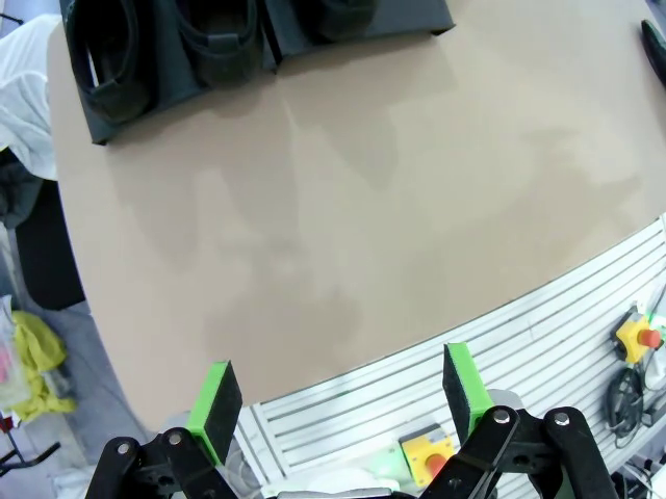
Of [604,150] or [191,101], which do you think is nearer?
[191,101]

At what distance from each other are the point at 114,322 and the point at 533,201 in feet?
1.804

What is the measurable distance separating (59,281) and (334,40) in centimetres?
92.7

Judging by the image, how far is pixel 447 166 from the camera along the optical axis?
1.439 ft

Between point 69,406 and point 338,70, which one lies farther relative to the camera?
point 69,406

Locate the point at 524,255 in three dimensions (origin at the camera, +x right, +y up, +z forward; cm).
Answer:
(24.5, 0.4, 45.4)

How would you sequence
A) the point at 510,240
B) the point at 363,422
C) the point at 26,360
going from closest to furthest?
the point at 510,240
the point at 363,422
the point at 26,360

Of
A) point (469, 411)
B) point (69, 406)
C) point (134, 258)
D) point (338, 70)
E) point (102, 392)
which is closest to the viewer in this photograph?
point (469, 411)

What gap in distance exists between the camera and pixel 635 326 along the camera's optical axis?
58.2 cm

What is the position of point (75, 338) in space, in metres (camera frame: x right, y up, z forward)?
(-1.018, -0.312, 1.197)

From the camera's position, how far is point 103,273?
38.6 cm

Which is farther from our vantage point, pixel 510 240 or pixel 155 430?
pixel 510 240

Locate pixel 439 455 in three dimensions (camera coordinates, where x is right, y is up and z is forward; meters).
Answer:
(0.158, -0.306, 0.516)

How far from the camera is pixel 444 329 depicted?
440 millimetres

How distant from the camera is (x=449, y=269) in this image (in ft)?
1.442

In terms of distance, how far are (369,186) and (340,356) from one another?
0.646 feet

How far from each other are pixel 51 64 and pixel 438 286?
605 millimetres

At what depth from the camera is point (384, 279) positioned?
429mm

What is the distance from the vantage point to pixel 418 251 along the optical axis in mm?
434

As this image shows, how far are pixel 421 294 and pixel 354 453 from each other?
1.038ft

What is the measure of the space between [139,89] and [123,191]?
14.5 cm

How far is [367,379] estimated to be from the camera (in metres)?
0.567

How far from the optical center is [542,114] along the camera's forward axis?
0.459 metres
